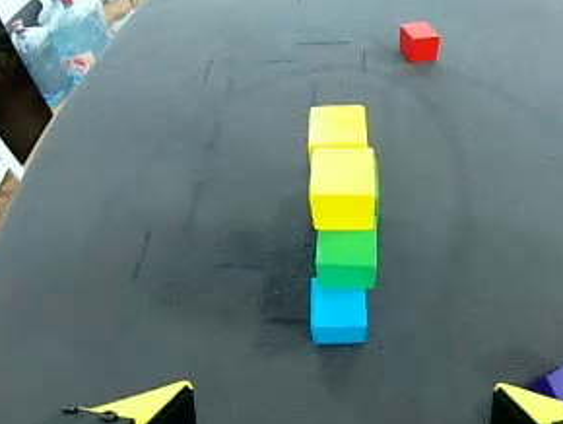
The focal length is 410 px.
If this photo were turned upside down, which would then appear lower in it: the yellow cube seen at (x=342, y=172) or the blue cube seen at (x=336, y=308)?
The yellow cube.

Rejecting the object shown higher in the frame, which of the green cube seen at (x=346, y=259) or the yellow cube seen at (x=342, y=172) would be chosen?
The green cube.

